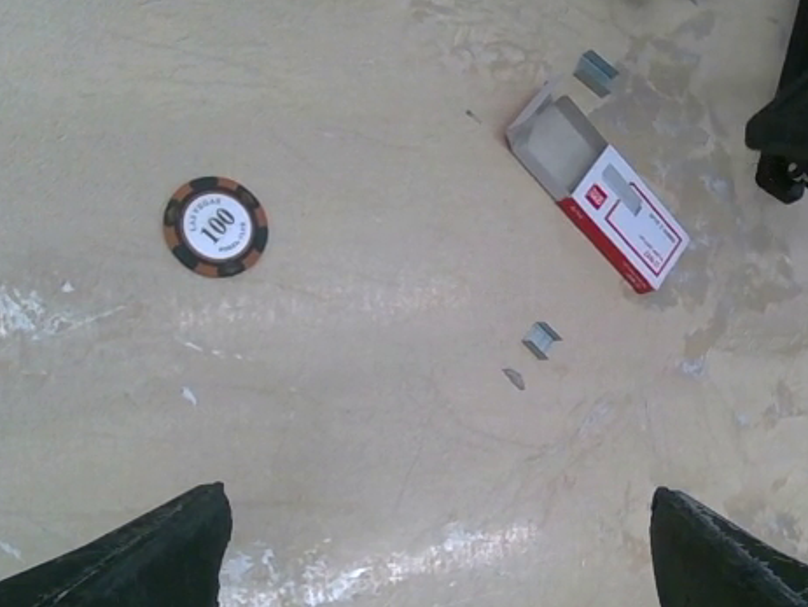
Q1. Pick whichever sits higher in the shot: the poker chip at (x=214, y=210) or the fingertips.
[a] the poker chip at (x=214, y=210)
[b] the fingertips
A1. [a]

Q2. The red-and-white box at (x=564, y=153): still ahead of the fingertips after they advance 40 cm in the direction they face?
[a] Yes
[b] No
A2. [b]

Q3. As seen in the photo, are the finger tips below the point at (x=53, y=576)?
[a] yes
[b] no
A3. [b]

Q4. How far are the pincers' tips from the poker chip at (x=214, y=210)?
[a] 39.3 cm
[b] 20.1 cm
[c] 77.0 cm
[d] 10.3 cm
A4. [b]

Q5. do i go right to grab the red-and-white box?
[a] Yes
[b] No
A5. [a]

